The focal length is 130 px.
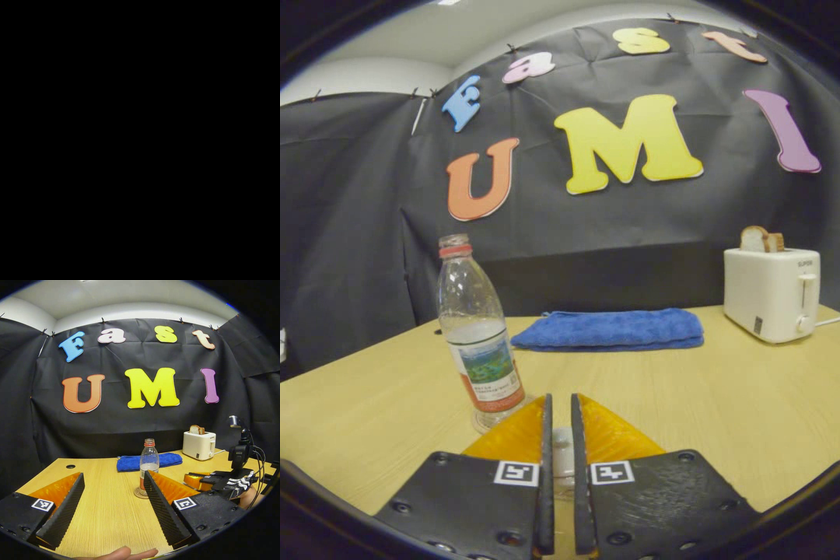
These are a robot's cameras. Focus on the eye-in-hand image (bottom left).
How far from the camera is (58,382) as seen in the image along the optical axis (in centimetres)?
68.2

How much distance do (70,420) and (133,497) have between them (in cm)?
61.1

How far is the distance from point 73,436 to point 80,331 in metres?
1.034

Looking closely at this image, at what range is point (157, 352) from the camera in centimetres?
78.5

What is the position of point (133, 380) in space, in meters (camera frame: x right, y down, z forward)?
(-0.031, -0.287, 0.753)

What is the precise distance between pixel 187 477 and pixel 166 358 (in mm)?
838

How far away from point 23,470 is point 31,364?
85.5 cm

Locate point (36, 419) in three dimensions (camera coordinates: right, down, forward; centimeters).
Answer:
(-67.2, -1.2, 61.1)

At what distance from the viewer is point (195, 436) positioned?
65.3 centimetres

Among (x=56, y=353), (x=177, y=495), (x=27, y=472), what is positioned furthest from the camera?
(x=56, y=353)

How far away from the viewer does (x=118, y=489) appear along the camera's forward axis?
1.214 feet

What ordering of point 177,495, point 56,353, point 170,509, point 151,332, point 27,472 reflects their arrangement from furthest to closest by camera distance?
point 151,332 > point 56,353 > point 27,472 > point 177,495 > point 170,509

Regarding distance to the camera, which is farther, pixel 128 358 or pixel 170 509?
pixel 128 358

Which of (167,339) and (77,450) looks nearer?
(77,450)

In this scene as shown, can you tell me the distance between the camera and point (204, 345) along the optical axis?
814 mm

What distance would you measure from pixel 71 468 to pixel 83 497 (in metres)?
0.263

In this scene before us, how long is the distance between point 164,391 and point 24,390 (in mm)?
935

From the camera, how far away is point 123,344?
0.765m

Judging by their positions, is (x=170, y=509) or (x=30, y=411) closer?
(x=170, y=509)

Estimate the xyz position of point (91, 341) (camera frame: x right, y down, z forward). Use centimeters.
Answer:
(-34.7, -72.7, 74.6)

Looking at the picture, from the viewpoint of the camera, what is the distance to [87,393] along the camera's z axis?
0.716 m

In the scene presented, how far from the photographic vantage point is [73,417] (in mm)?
683

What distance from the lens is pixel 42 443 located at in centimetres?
62.4
